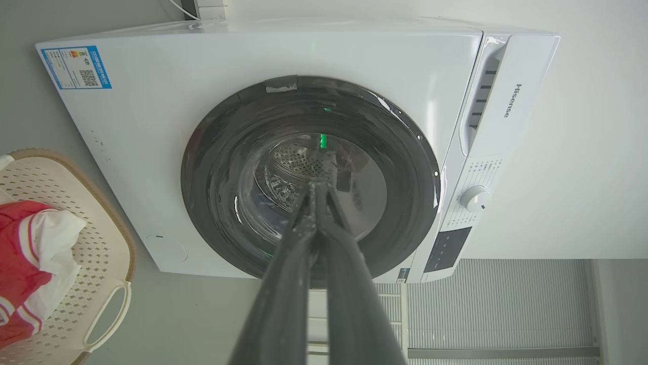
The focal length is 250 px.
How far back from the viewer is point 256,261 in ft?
1.930

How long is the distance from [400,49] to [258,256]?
51.0 centimetres

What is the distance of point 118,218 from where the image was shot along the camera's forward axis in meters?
0.427

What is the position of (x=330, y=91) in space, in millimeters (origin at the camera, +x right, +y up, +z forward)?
(12, 123, 366)

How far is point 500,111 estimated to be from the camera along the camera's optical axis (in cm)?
42.1

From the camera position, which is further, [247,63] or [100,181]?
[100,181]

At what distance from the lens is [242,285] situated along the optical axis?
1350 mm

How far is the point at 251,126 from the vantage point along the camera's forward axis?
41.0 centimetres

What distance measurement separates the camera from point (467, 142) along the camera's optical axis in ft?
1.477

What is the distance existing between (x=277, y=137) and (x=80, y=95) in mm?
371

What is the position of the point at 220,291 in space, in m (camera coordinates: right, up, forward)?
(-0.461, -0.530, 1.115)

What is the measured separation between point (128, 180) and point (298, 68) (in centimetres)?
46.2

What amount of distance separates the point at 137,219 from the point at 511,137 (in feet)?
2.798

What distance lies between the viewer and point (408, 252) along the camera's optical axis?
1.765 ft

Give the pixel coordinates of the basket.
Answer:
(85, 263)

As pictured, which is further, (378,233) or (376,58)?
(378,233)

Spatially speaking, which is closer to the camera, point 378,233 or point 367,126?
point 367,126

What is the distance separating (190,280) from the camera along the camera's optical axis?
2.919 ft
